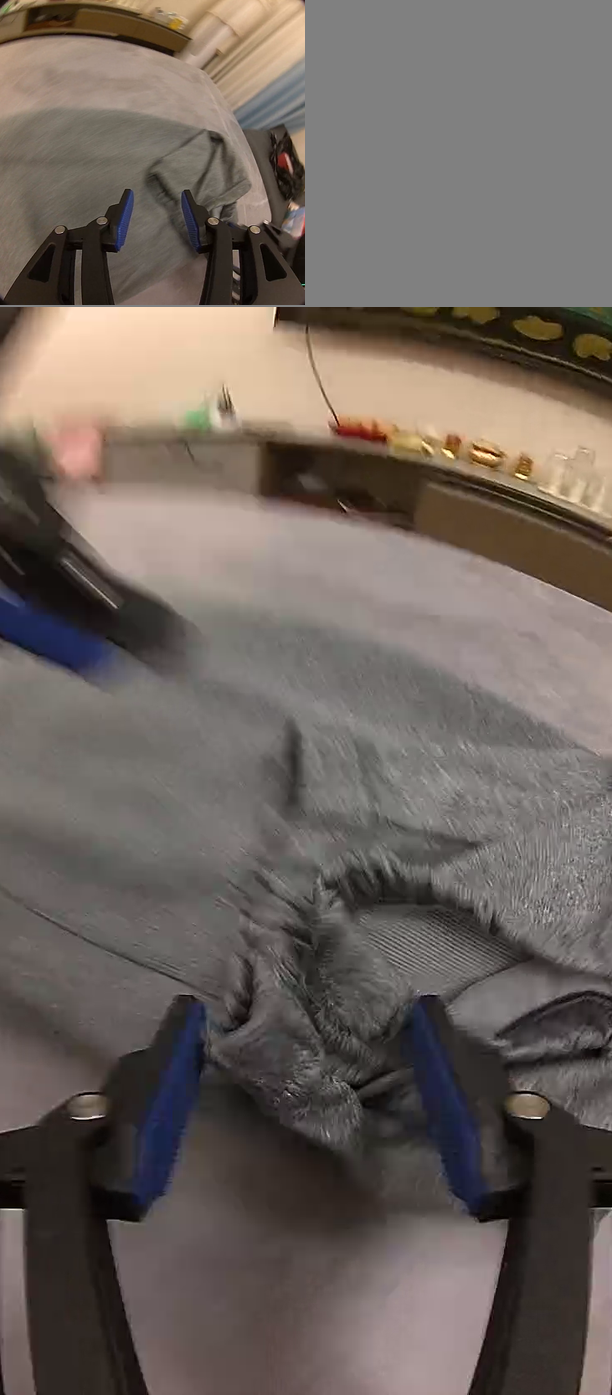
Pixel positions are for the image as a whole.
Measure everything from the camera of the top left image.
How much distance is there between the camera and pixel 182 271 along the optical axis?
0.610 feet

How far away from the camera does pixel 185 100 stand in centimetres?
39.2

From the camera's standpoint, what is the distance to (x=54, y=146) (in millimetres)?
183

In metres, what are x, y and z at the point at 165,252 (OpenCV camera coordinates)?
(0.020, 0.159, 0.193)

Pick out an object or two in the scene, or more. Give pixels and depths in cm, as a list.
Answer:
- grey table [87, 77]: 26.5 cm
- grey garment [64, 164]: 18.1 cm

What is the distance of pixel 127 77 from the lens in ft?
1.055

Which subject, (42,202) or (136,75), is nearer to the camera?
(42,202)

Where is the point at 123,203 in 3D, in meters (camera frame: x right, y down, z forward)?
(-0.021, 0.036, 0.097)

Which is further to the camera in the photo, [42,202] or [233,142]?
[233,142]

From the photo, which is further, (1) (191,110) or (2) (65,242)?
(1) (191,110)

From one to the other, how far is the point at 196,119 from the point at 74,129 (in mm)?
299

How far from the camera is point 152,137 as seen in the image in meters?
0.277

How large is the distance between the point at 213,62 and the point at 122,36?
1.111 meters

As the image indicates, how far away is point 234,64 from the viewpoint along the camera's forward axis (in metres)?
1.255

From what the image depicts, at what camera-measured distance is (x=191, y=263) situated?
20.0cm

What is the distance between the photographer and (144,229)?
0.197 meters

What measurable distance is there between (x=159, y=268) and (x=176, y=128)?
28.1 centimetres

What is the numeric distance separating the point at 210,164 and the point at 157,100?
0.644ft
